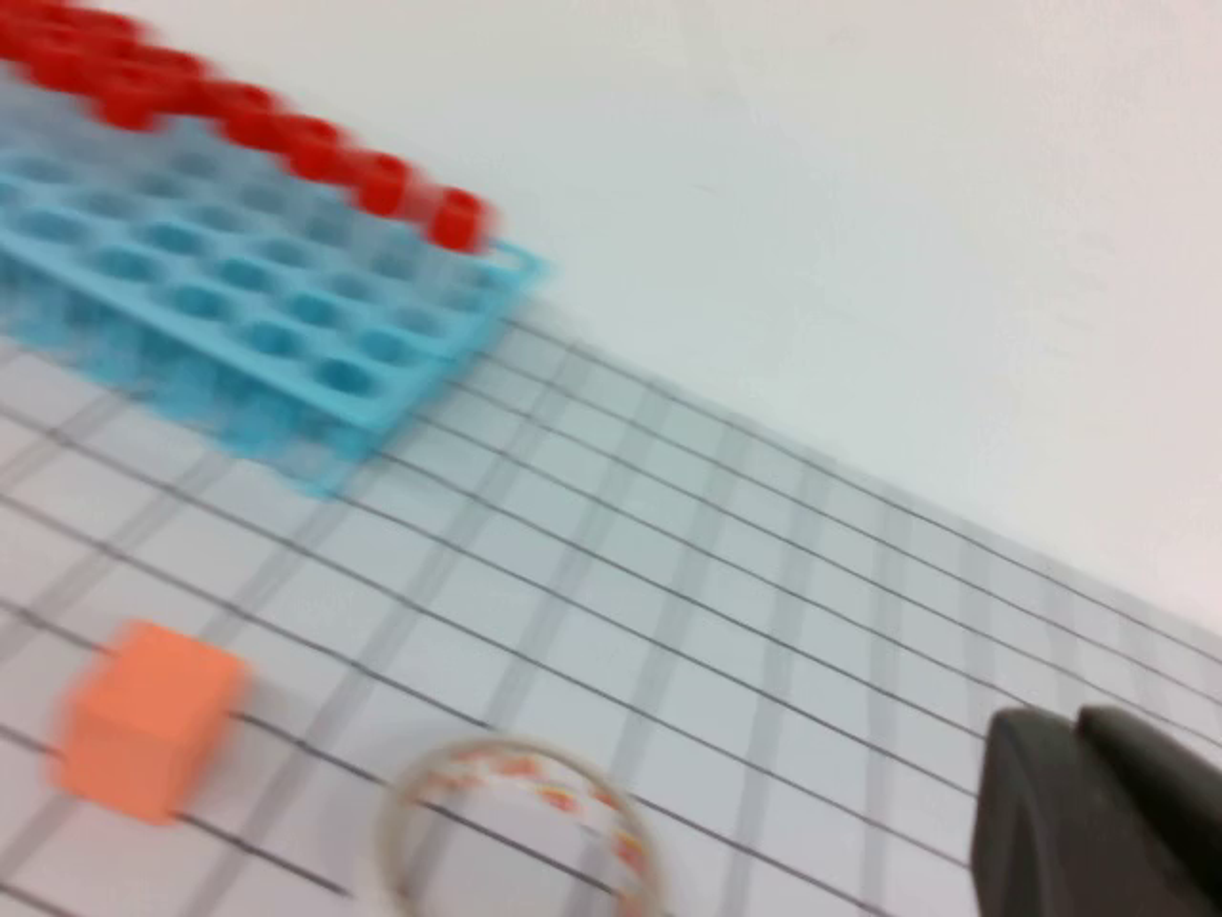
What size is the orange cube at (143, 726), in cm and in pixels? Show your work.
Physical size ~ 5.2 cm
Edges: (108, 808), (183, 635)
Size in pixels = sqrt((183 - 108)**2 + (808 - 635)**2) = 189 px
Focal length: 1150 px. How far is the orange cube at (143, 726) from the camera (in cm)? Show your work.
Depth = focal length * physical size / size in pixels = 1150 * 5.2 / 189 = 31.6 cm
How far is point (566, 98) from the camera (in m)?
0.615
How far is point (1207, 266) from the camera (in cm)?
57.9
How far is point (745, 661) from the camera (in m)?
0.489
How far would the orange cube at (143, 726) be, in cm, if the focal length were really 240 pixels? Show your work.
Depth = focal length * physical size / size in pixels = 240 * 5.2 / 189 = 6.6 cm
